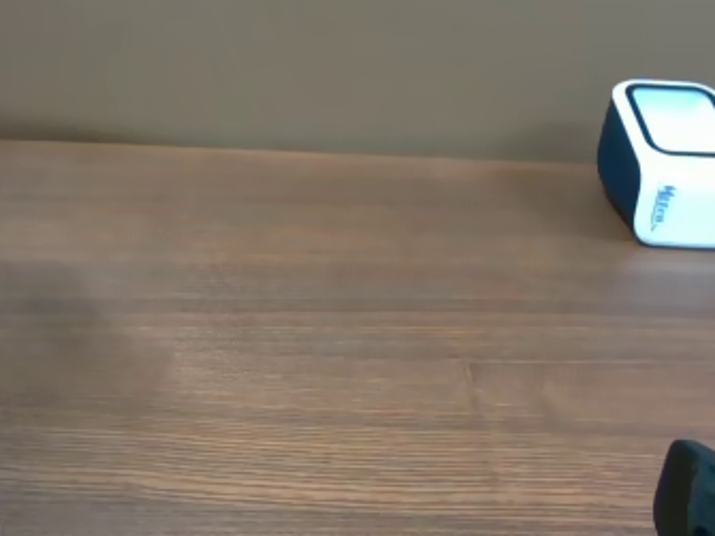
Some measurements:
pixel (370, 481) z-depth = 31.6 centimetres
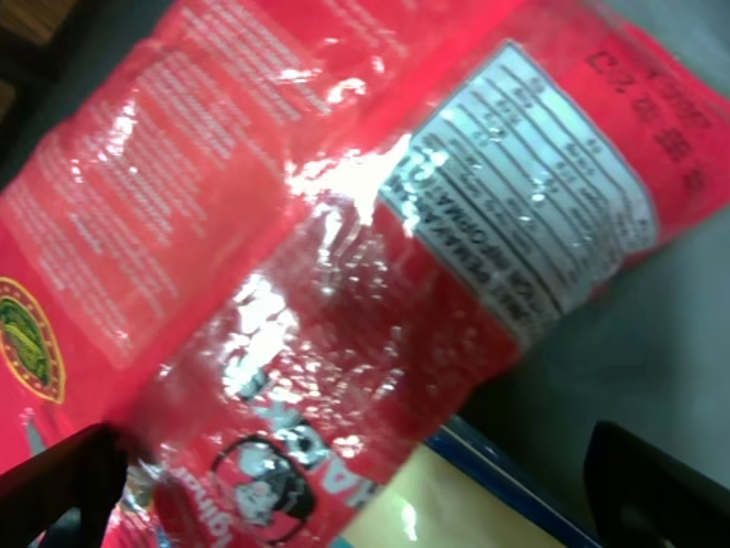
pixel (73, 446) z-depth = 8.0 centimetres
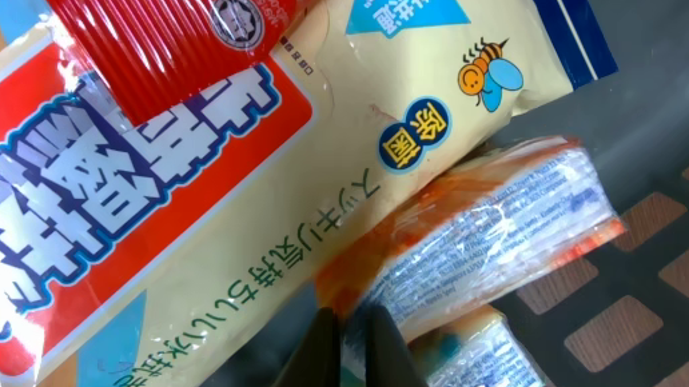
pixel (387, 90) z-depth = 9.2 centimetres
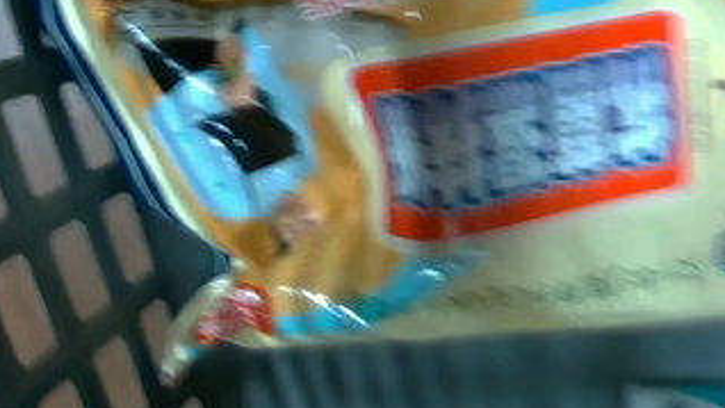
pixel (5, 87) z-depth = 18.7 centimetres
